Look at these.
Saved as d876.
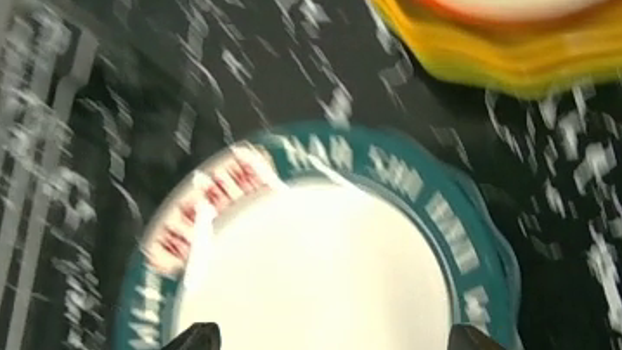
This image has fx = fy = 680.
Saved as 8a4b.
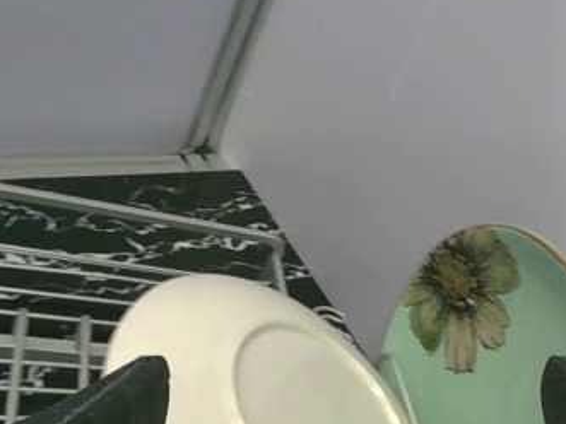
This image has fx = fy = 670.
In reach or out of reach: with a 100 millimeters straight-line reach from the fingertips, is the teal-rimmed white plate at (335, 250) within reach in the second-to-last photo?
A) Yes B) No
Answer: B
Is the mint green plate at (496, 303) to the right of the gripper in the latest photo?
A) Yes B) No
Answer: A
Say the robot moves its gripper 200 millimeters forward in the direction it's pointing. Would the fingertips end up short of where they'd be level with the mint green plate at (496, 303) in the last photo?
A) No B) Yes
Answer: A
